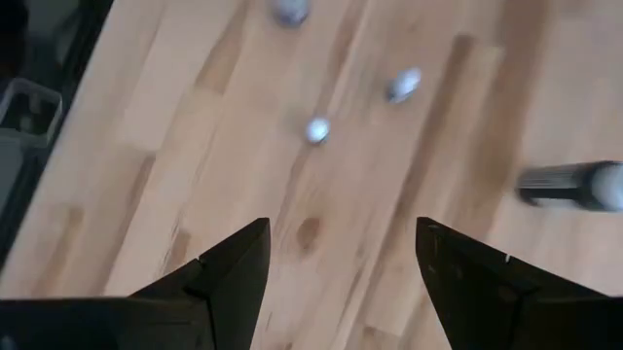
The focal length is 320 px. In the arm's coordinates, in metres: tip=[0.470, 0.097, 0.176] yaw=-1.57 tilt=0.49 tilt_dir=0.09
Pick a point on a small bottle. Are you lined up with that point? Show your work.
Small bottle: at (582, 185)
Spot straight below the gripper: (334, 221)
Gap right in the image ≈ 0.164 m
Gap up in the image ≈ 0.026 m
Image right, in the arm's axes = (cos(yaw), sin(yaw)) = (cos(-1.57), sin(-1.57)) = (0.001, -1.000)
Image up, in the arm's axes = (-sin(yaw), cos(yaw)) = (1.000, 0.001)
Move = gap right · image right + gap up · image up = 0.164 · (0.001, -1.000) + 0.026 · (1.000, 0.001) = (0.026, -0.164) m
Target = tip + move = (0.470, 0.097) + (0.026, -0.164) = (0.496, -0.067) m
Length of the move = √(0.026² + (-0.164)²) = 0.166 m
Lined up (within 0.02 m)? 0.166 ≥ 0.02, so no
